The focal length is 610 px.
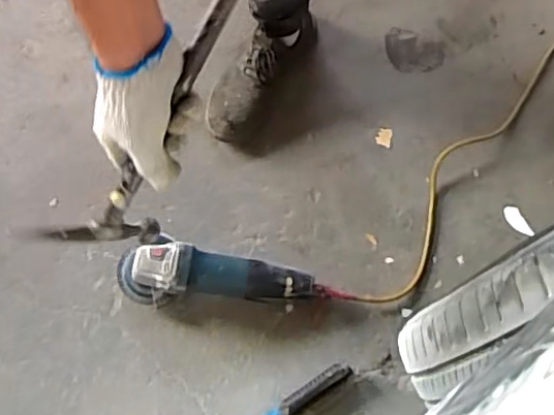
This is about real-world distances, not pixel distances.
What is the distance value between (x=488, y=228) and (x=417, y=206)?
4.50 inches

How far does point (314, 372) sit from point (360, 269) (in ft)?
0.53

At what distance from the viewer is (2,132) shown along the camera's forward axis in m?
1.01

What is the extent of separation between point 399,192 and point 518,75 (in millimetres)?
310

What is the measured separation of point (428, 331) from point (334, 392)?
1.174ft

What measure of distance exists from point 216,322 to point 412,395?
11.72 inches

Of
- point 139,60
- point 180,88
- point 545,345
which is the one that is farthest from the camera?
point 180,88

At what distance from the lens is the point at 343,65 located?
1038 mm

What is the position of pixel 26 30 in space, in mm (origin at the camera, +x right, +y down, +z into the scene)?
(-435, -311, 1053)

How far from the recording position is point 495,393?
0.36 m

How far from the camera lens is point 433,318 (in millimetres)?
582

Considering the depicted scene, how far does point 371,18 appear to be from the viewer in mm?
1060

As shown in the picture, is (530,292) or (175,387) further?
(175,387)

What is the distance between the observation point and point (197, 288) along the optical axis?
33.93 inches

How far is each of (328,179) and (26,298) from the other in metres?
0.49

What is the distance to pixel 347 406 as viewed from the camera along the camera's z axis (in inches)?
35.74

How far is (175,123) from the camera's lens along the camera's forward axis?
47.7 cm

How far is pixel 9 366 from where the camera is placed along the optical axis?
0.92m

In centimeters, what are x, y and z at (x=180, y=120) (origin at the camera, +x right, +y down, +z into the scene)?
(-7.5, -7.0, 47.9)

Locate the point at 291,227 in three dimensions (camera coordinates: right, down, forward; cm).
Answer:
(2.5, 2.8, 96.4)

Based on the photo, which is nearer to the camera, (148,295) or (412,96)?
(148,295)

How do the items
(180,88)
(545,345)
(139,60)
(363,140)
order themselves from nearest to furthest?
(545,345)
(139,60)
(180,88)
(363,140)
